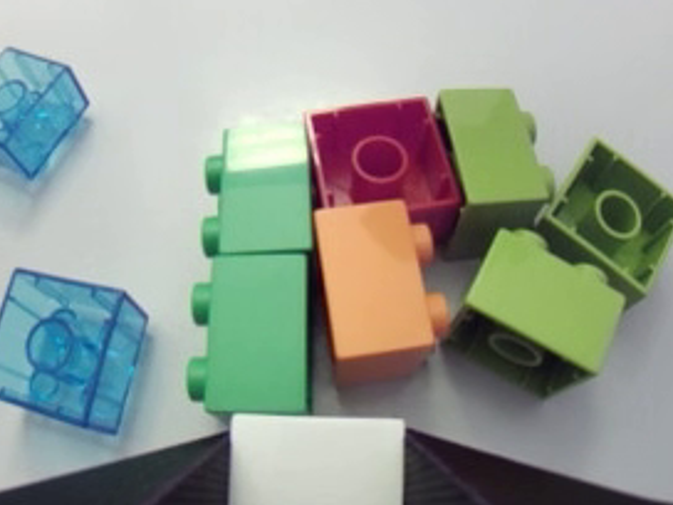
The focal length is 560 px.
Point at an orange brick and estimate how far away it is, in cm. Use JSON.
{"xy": [374, 285], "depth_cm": 10.8}
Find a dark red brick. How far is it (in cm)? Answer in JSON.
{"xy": [382, 152], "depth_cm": 13.3}
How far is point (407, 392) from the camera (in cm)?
13.1
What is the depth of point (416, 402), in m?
0.131
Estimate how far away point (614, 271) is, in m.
0.116
